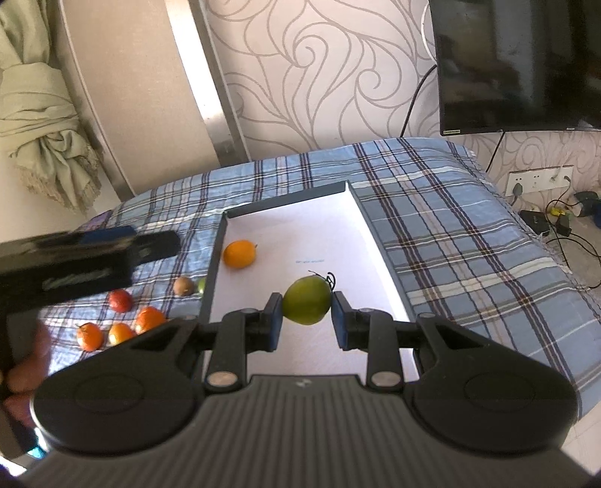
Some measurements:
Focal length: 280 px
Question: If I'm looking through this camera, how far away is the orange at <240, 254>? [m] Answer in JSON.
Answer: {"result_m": 0.313}

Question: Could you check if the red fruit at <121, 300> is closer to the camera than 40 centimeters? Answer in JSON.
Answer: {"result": true}

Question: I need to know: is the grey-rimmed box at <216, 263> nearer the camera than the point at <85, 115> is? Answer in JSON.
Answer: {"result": true}

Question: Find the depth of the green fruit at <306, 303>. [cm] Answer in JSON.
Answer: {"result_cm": 13.2}

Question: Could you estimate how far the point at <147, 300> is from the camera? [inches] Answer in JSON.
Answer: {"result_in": 12.5}

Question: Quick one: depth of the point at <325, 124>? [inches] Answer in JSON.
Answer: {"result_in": 24.3}

